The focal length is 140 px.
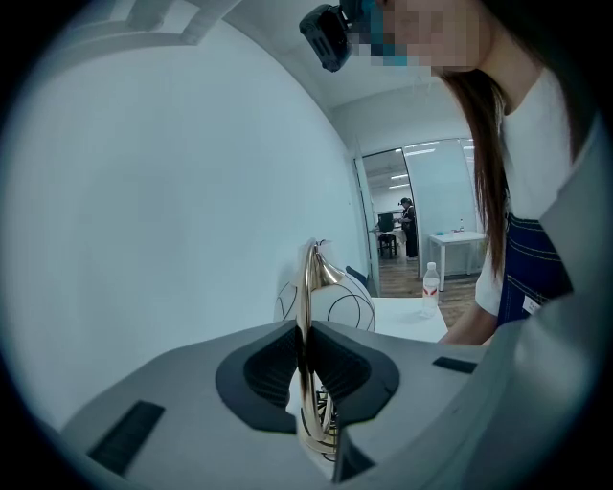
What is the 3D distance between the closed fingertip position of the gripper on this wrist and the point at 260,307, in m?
0.408

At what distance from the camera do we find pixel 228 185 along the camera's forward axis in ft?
1.257

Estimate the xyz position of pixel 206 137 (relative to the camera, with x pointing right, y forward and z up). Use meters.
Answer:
(-0.291, 0.309, 0.316)

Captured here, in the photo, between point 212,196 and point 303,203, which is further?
point 303,203

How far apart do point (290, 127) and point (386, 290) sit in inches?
97.20

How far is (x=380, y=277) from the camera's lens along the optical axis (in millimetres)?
2705

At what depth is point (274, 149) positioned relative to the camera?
0.576 m

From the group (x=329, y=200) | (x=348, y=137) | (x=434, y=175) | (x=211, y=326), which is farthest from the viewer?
(x=348, y=137)

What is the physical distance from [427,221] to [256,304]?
279.3 cm

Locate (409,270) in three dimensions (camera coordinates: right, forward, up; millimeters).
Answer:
(2157, 2627, -523)

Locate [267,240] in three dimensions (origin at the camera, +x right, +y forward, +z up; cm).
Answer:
(-14.1, 51.3, 1.7)

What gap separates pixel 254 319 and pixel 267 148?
664 millimetres

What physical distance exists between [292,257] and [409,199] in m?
3.062

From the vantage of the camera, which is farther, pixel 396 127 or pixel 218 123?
pixel 396 127

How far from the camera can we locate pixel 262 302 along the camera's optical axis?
0.463m

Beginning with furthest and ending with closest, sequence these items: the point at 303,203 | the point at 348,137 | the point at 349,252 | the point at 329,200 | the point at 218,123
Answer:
the point at 348,137 → the point at 349,252 → the point at 329,200 → the point at 303,203 → the point at 218,123

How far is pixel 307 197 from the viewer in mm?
812

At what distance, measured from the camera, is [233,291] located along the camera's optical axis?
374 millimetres

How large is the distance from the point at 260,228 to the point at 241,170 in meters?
0.206

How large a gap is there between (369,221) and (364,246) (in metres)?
0.465

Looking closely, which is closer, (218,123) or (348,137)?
(218,123)

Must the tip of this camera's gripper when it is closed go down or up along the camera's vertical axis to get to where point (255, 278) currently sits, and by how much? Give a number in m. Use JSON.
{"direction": "down", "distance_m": 0.053}

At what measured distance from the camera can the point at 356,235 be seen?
195.1 cm

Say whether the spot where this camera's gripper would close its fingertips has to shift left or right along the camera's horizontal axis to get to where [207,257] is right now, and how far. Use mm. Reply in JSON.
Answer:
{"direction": "left", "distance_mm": 258}

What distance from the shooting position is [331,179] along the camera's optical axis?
124.0cm

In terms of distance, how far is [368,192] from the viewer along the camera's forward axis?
2.369m

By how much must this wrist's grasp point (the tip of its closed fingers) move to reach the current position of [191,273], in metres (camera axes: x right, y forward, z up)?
(-0.278, 0.171, -0.012)
